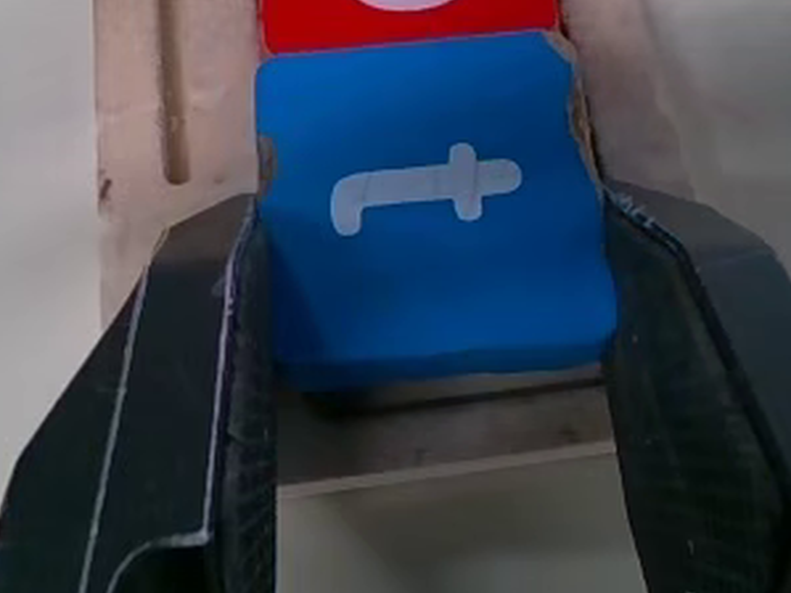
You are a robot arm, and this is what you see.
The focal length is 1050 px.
Input: Let's figure out how wide the blue block at [432, 199] is. A rough figure will do.
Output: 30 millimetres.
Input: Give me the depth of the blue block at [432, 199]. A rough figure will do.
Output: 92 millimetres.
